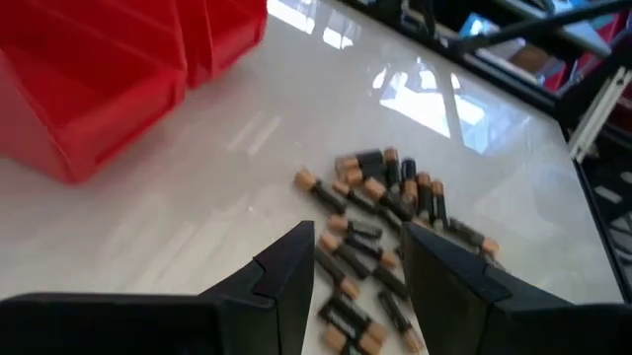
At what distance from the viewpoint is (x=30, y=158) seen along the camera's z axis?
0.590 ft

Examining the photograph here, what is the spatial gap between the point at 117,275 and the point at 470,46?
59.1cm

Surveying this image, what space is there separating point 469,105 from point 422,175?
235 mm

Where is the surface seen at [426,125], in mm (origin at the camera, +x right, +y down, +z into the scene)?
(131, -68, 391)

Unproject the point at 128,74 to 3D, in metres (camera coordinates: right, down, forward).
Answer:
(-0.137, -0.077, 0.229)

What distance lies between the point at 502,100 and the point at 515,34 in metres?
0.10

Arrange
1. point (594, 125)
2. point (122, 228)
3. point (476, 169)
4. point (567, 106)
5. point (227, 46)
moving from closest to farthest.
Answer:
point (122, 228), point (227, 46), point (476, 169), point (594, 125), point (567, 106)

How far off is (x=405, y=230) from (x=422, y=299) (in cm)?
2.2

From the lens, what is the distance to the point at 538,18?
0.49 m

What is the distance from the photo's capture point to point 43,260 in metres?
0.17

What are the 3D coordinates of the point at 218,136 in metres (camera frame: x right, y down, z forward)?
(-0.083, -0.037, 0.265)

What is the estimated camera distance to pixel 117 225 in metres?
0.19

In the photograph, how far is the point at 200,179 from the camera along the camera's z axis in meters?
0.23

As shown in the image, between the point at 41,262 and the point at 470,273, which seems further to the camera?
the point at 41,262

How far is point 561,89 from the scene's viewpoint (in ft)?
1.88

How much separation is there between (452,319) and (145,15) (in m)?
0.23

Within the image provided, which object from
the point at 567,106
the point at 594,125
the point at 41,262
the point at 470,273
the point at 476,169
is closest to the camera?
the point at 470,273

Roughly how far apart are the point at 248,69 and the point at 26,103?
22.8 cm

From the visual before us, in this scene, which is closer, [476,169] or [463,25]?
[476,169]

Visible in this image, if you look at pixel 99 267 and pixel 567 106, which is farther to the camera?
pixel 567 106

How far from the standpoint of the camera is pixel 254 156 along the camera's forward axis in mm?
264

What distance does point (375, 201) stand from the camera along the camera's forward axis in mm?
271

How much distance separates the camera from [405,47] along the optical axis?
0.53 metres
